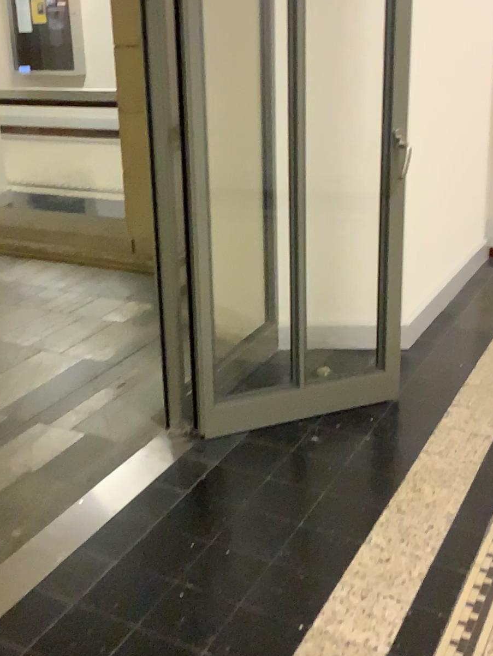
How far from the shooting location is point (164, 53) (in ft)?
9.06

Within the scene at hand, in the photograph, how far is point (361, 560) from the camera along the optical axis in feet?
8.42

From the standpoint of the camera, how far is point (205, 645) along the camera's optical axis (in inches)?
88.4

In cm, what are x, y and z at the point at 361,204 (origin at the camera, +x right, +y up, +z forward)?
(50, 54, 379)

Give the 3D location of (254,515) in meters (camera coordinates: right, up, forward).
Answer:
(0.02, -0.59, 2.79)

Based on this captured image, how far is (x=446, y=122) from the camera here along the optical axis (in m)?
4.28

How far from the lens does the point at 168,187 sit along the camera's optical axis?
113 inches

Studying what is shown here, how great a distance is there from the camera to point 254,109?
3606 mm

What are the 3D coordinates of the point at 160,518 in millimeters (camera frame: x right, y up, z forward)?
(-273, -600, 2770)

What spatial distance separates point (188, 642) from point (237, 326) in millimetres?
1802

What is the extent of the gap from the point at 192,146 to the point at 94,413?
1.24m

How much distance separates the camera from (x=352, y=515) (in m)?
2.78

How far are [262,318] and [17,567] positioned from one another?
1715mm

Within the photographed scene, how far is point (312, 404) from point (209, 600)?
1094mm

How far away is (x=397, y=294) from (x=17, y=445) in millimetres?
1545

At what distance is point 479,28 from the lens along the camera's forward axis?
444 centimetres

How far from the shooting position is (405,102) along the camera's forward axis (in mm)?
3054
